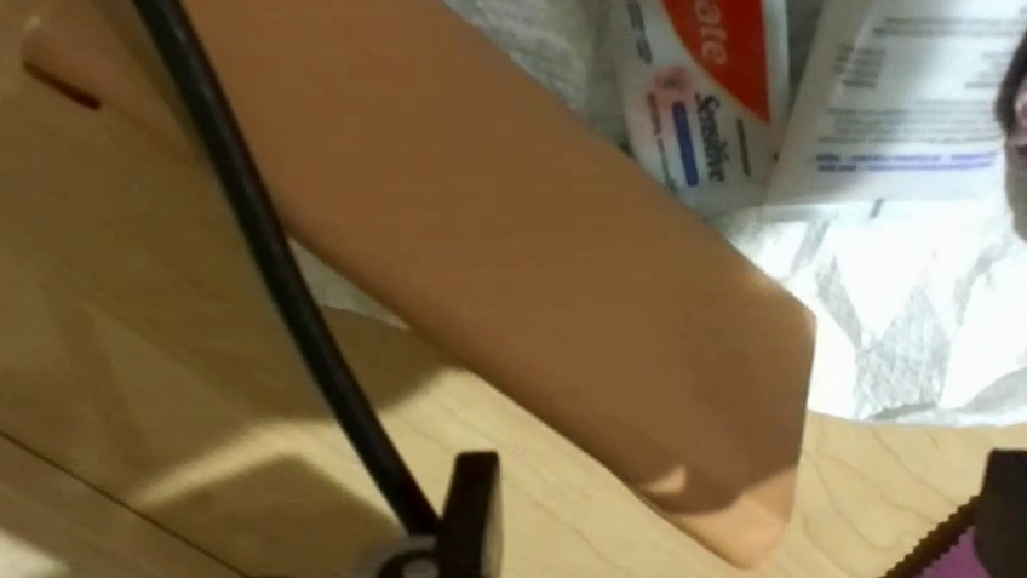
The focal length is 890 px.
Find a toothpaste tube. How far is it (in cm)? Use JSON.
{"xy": [700, 24], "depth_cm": 17.4}
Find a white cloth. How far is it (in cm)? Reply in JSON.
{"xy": [986, 325], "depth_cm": 22.2}
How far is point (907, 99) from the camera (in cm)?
17.6
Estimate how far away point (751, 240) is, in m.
0.210
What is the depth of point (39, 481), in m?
0.279
